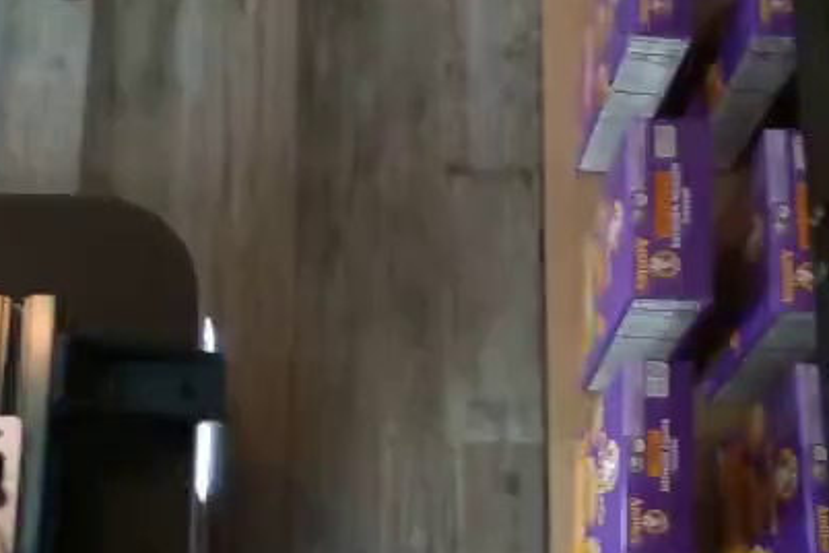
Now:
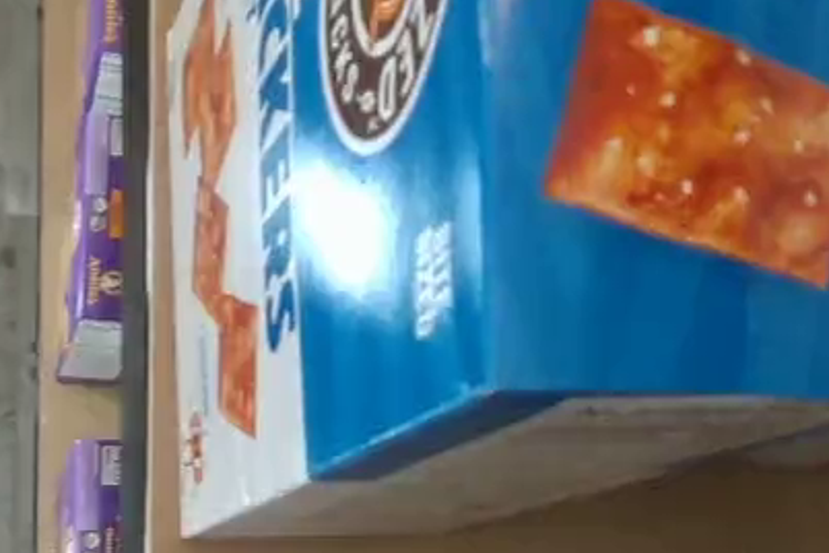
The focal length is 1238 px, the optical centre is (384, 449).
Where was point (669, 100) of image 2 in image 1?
out of view
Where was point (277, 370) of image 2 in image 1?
out of view
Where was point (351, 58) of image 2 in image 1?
out of view
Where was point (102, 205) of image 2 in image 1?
[638, 448]
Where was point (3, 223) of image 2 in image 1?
[505, 455]
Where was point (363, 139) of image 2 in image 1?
out of view
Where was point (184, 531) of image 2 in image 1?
out of view
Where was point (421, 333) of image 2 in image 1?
out of view
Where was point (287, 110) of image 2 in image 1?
out of view
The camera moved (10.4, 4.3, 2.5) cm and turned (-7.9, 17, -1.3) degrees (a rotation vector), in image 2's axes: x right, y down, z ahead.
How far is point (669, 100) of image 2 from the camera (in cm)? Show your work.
Match in image 1: out of view, so can't triangulate
Estimated depth: about 13.7 cm
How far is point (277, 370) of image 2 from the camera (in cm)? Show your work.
Match in image 1: out of view, so can't triangulate
Estimated depth: about 22.2 cm
